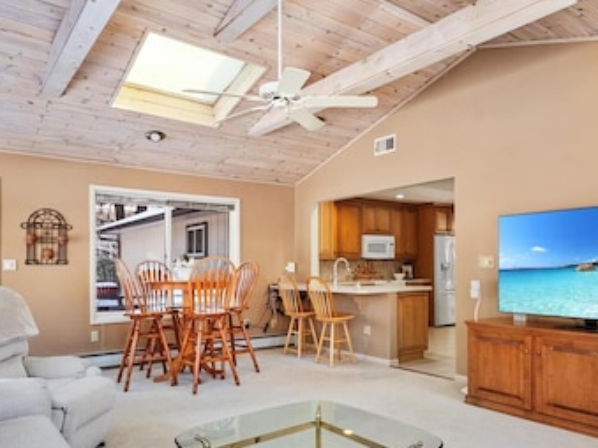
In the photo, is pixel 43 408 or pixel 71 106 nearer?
pixel 43 408

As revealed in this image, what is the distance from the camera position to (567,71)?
3.88 metres

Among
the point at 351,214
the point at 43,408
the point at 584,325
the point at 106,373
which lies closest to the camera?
the point at 43,408

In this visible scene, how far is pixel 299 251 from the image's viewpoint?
691 cm

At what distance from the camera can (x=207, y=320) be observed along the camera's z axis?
470cm

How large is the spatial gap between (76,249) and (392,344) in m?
3.61

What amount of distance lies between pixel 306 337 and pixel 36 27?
452cm

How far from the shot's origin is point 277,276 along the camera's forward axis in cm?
679

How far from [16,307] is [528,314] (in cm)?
377

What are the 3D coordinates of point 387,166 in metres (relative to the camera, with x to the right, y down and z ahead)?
(1.01, -0.63, 5.50)

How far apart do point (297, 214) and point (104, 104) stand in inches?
120

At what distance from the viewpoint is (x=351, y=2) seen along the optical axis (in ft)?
12.0

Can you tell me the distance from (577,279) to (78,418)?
11.0ft

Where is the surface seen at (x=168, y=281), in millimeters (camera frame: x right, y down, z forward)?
(-1257, 577, 4858)

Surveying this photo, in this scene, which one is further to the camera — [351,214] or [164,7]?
[351,214]

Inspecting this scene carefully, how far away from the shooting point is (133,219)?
6.35m

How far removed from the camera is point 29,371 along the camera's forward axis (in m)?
3.27

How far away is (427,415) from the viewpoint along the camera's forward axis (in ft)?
11.7

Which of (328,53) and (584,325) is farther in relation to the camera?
(328,53)

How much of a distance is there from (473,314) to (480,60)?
7.71 feet

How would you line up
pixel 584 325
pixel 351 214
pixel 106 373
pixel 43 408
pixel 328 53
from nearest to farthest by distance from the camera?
pixel 43 408 < pixel 584 325 < pixel 328 53 < pixel 106 373 < pixel 351 214

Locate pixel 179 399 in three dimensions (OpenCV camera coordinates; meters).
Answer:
(-0.99, 1.49, 4.10)

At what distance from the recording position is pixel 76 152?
17.6 ft
